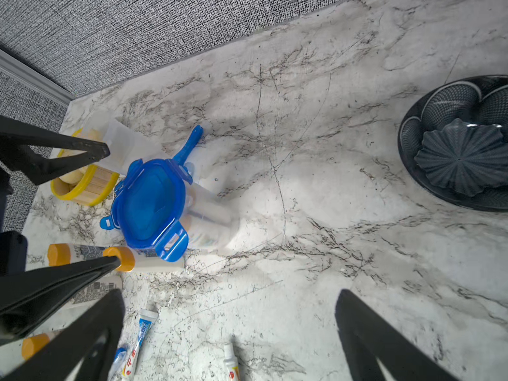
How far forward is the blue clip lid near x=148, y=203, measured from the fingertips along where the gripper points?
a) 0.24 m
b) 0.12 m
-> b
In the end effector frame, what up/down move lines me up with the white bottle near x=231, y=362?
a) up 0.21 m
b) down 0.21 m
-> b
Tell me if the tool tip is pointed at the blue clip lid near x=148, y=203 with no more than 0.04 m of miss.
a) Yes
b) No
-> b
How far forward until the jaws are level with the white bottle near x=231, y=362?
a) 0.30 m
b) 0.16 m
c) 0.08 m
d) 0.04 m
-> c
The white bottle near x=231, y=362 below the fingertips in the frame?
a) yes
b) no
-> a
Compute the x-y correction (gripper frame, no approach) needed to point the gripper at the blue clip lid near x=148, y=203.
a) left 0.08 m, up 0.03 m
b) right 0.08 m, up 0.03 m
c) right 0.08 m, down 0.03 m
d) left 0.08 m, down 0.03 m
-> d
